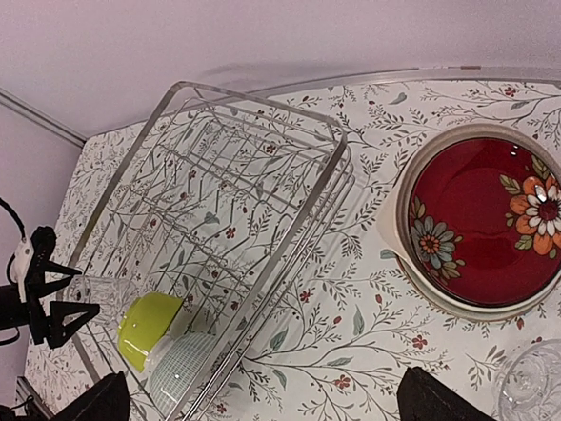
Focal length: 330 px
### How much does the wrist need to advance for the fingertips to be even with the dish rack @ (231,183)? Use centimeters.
39.4 cm

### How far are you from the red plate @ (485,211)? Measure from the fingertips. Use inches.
10.4 in

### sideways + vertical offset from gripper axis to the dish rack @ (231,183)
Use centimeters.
4.0 cm to the left, then 5.7 cm down

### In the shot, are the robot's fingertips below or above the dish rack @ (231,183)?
below

